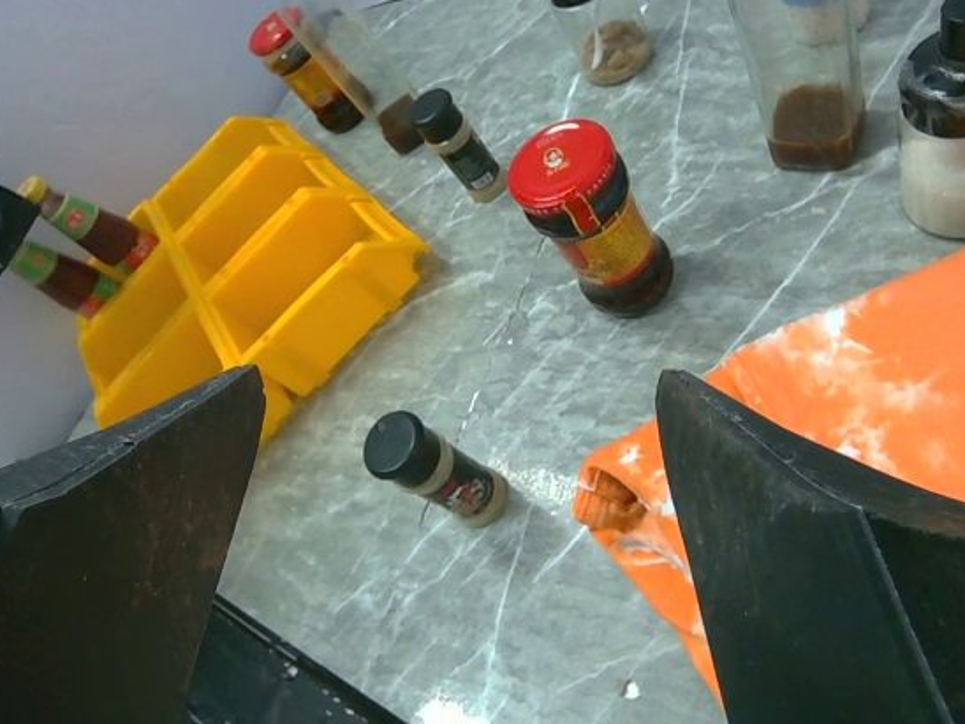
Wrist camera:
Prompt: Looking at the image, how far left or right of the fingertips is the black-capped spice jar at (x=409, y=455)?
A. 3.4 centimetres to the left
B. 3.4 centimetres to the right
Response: A

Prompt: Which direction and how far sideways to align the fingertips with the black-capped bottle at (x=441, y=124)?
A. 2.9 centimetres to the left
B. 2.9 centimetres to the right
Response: A

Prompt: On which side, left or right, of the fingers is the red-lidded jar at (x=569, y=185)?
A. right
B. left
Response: A

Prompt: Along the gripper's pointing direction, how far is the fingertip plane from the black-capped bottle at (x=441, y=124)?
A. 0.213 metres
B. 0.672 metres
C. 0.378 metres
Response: C

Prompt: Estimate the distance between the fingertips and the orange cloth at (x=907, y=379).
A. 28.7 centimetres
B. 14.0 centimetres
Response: A

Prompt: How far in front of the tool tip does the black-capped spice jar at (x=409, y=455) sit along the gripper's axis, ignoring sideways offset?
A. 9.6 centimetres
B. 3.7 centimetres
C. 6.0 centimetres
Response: A

